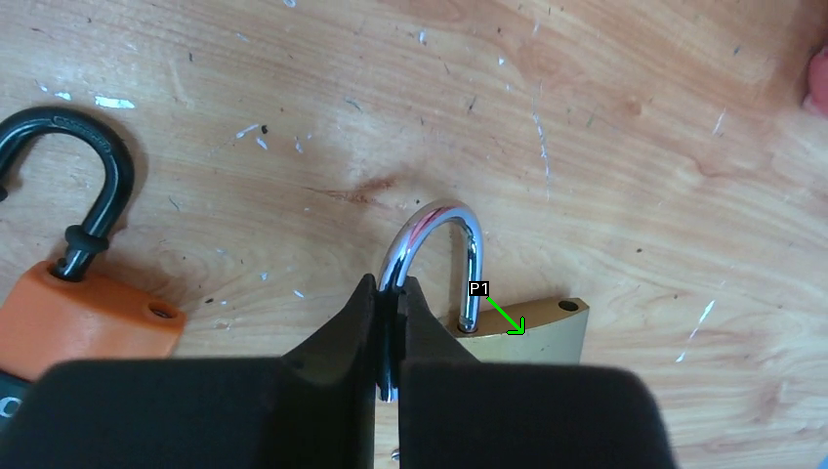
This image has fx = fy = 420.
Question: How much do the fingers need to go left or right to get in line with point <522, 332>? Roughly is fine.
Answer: 53 mm right

